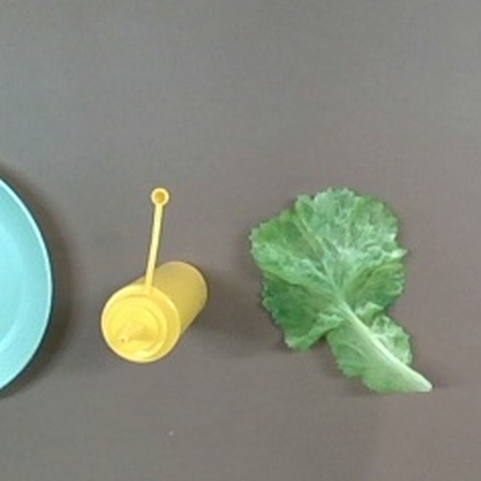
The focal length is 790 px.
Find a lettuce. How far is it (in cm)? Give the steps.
Position in the image: (337, 281)
Edges: (316, 193), (352, 378)
Size in the image = sqrt((352 - 316)^2 + (378 - 193)^2) = 188 px
Actual size ≈ 14.3 cm
Distance = focal length * actual size / size in the image = 790 * 14.3 / 188 = 60.1 cm
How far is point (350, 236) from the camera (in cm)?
59.1
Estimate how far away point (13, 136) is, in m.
0.591
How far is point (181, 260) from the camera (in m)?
0.609
